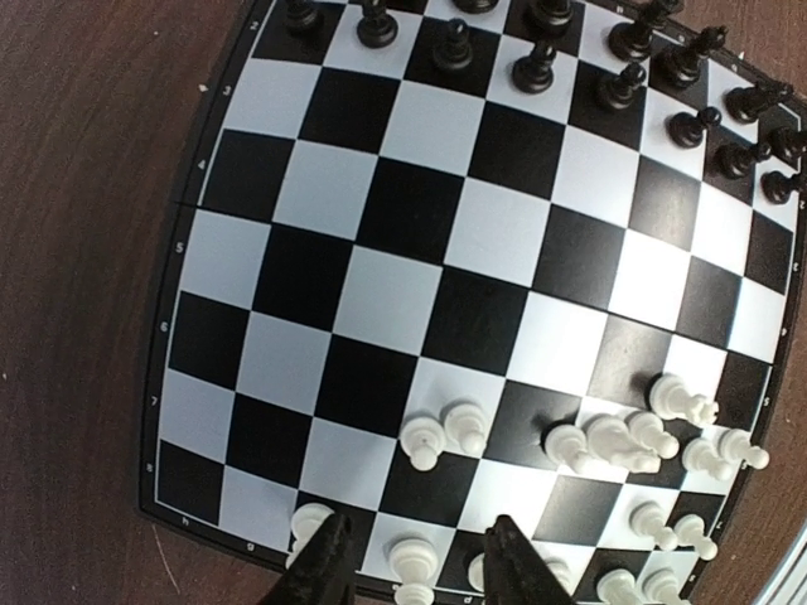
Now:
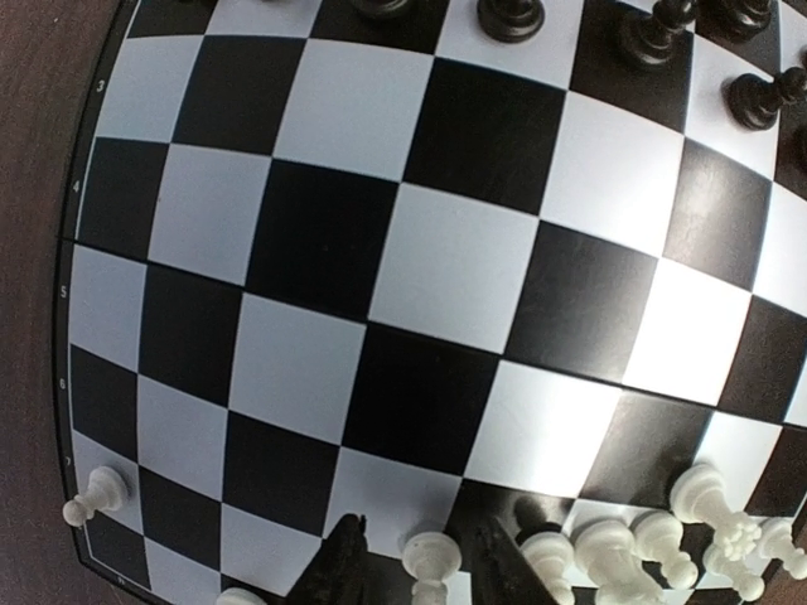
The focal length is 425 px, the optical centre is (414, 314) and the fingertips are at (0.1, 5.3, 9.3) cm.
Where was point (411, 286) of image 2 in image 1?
[473, 242]
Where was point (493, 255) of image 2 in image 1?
[523, 224]
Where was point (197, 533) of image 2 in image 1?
[282, 452]
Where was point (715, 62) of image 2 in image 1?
[660, 105]
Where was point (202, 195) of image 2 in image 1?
[322, 177]
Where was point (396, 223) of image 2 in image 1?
[463, 202]
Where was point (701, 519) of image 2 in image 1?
[675, 412]
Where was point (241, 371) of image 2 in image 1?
[347, 303]
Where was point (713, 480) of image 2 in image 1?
[677, 382]
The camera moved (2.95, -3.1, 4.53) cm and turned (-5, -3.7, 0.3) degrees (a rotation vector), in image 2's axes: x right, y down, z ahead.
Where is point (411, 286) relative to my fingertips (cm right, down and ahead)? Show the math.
In image 1: (473, 242)
Lens distortion: small
Without the rotation = (473, 242) rotated by (5, 3.7, -0.3) degrees = (502, 202)
Shift in x = 502 - 411 = 91 px
Pixels from centre = 502 - 414 = 88 px
Depth = (focal length * move right - pixels from centre * move ahead) / shift = (425 * 2.95 - 88 * 4.53) / 91 = (1253.75 - 398.64) / 91 = 855.11 / 91 = 9.4 cm
Right of the camera = (x - centre x) * depth / focal length = (411 - 414) * 9.4 / 425 = -0.1 cm
Down from the camera = (y - centre y) * depth / focal length = (286 - 314) * 9.4 / 425 = -0.6 cm
From the fingertips = (right, down, depth) - fingertips = (-0.1, -0.6, 9.4) - (0.1, 5.3, 9.3) = (-0.2, -5.9, 0.1) cm
Between the fingers? no
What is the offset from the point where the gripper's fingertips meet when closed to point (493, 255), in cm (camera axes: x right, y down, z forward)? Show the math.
In image 1: (523, 224)
Lens distortion: small
Without the rotation = (523, 224) rotated by (5, 3.7, -0.3) degrees = (555, 182)
Shift in y = 182 - 255 = -73 px
Pixels from centre = 182 - 314 = -132 px
Depth = (focal length * move down - pixels from centre * move ahead) / shift = (425 * (-3.1) - (-132) * 4.53) / (-73) = (-1317.5 - (-597.96)) / (-73) = -719.54 / (-73) = 9.9 cm
Right of the camera = (x - centre x) * depth / focal length = (493 - 414) * 9.9 / 425 = 1.8 cm
Down from the camera = (y - centre y) * depth / focal length = (255 - 314) * 9.9 / 425 = -1.4 cm
From the fingertips = (right, down, depth) - fingertips = (1.8, -1.4, 9.9) - (0.1, 5.3, 9.3) = (1.7, -6.7, 0.6) cm
Between the fingers? no
